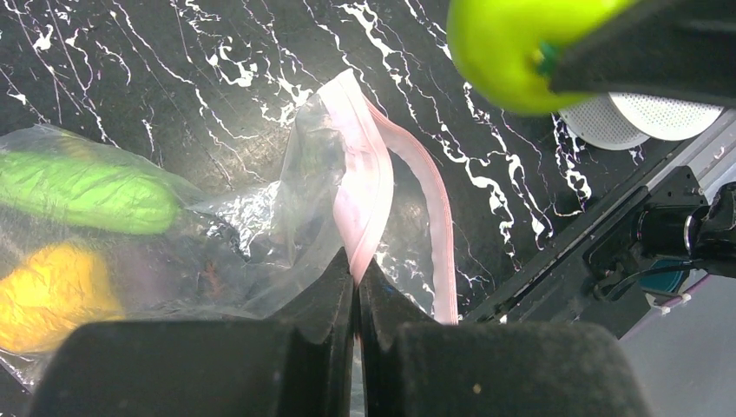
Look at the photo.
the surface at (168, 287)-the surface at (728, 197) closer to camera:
The surface at (168, 287)
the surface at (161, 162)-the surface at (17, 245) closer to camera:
The surface at (17, 245)
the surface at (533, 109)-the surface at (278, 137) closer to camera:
The surface at (533, 109)
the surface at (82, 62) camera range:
298 millimetres
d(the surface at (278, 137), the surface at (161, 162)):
100 millimetres
